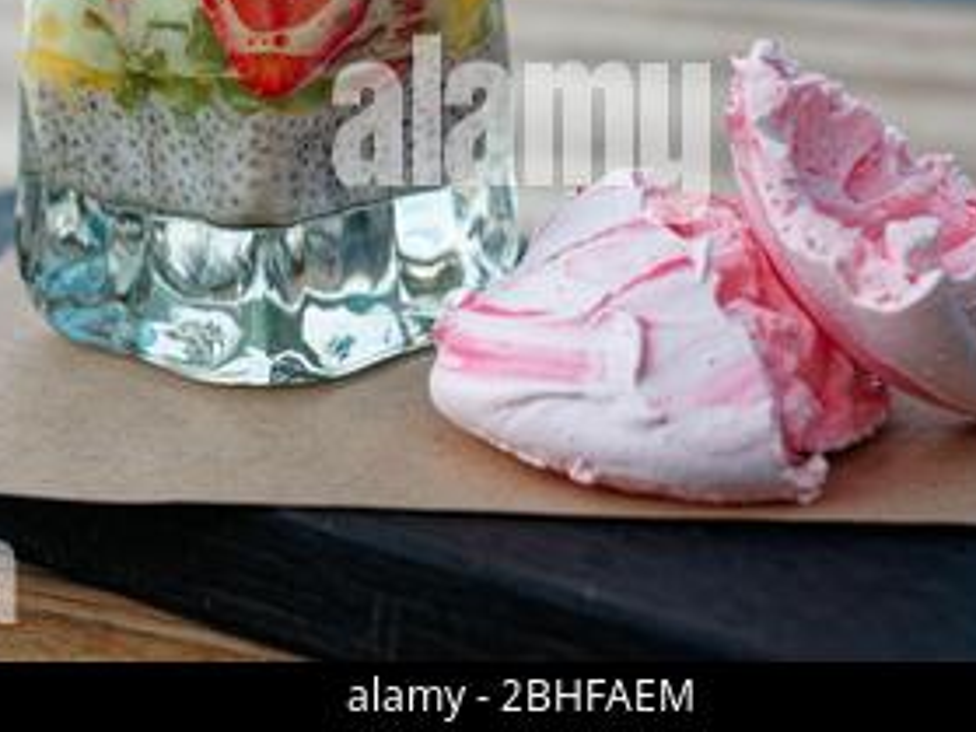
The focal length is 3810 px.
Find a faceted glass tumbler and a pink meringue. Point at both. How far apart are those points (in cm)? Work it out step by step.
Faceted glass tumbler: pixel (250, 61), depth: about 57.7 cm
Pink meringue: pixel (652, 355), depth: about 54.5 cm
Difference across the image: about 7.4 cm
Depth difference = 57.7 - 54.5 = 3.2 cm
Total distance = sqrt(difference across the image^2 + depth difference^2) = sqrt(7.4^2 + 3.2^2) = 8.1 cm
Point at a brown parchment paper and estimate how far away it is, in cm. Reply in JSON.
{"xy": [320, 436], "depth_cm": 56.7}
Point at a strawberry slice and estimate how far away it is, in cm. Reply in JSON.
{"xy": [278, 15], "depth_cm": 57.5}
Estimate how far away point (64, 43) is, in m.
0.598
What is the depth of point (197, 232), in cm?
59.3
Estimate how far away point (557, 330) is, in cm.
55.2
